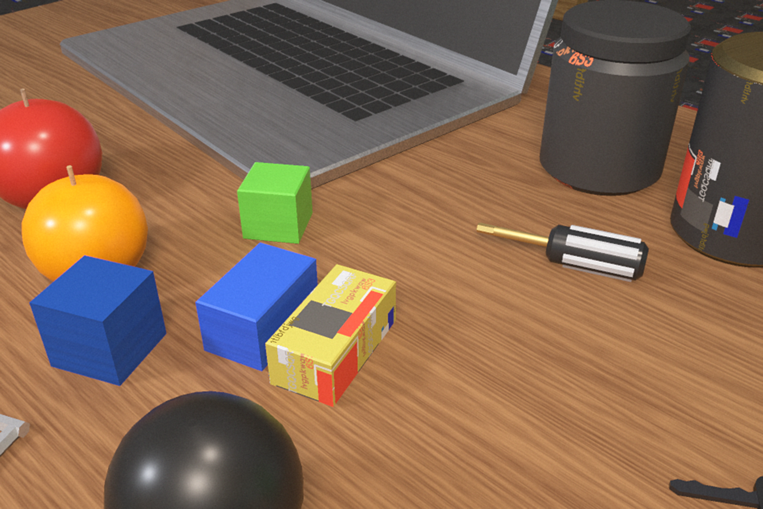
distance from camera to the screwdriver seen at (x=585, y=250)? Measure in metres. Number only.
=> 0.410
Let me know whether the box seen at (x=331, y=334) is farther from the camera than 0.85 meters.
=> nope
What is the Euclidean distance between the block seen at (x=275, y=202) and the box seen at (x=331, y=334)? Measure in metres. Number only.
=> 0.116
Is the block seen at (x=275, y=202) or is the laptop seen at (x=321, y=75) the farther one from the camera?
=> laptop
